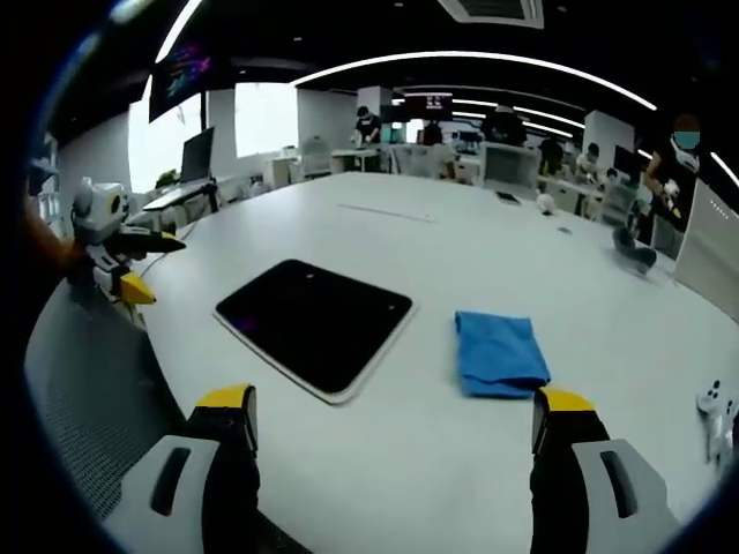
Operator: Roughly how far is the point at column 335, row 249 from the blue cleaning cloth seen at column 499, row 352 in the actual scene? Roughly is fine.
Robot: Around 0.3 metres, point to point.
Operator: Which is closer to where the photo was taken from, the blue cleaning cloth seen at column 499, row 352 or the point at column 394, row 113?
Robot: The blue cleaning cloth seen at column 499, row 352 is closer to the camera.
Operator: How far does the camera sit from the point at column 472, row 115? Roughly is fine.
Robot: Somewhere near 4.8 metres.
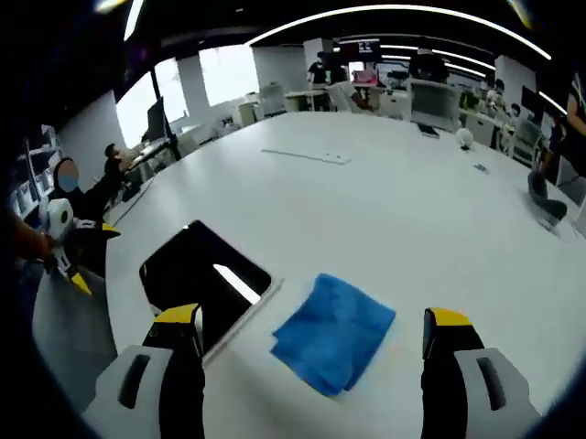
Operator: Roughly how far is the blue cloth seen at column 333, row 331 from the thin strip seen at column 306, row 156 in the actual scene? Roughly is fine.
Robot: Around 0.4 metres, point to point.
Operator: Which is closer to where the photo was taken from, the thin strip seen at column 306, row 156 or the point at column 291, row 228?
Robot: The point at column 291, row 228 is closer to the camera.
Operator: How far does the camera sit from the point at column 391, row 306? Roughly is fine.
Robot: Somewhere near 0.2 metres.
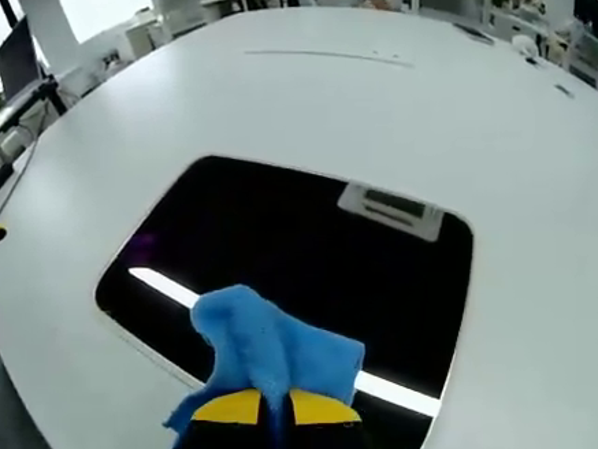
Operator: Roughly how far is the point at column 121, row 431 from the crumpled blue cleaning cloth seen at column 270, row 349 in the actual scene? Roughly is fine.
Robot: Around 0.1 metres, point to point.
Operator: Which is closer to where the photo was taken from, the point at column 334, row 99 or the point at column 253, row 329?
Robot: The point at column 253, row 329 is closer to the camera.
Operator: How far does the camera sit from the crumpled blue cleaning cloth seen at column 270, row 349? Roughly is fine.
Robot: Somewhere near 0.1 metres.
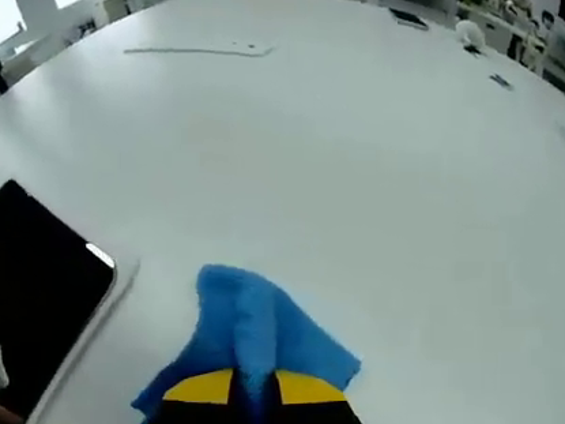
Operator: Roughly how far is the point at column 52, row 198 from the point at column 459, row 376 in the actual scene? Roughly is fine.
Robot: Around 0.3 metres, point to point.
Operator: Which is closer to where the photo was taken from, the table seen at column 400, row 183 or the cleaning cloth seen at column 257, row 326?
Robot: The cleaning cloth is closer to the camera.
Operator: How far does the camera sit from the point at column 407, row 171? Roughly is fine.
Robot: Somewhere near 0.2 metres.
